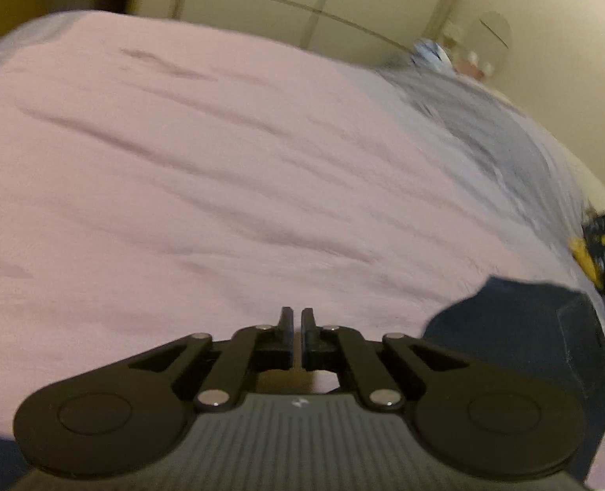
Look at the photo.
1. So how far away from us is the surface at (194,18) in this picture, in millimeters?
1286 millimeters.
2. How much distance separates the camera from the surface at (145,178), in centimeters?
Estimated at 19.4 centimeters.
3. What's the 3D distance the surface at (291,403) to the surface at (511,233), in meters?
About 0.536 meters apart.
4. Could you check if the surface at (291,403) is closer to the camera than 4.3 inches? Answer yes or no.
yes
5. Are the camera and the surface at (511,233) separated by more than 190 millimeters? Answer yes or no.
yes
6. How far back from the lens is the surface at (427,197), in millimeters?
Its depth is about 362 millimeters.
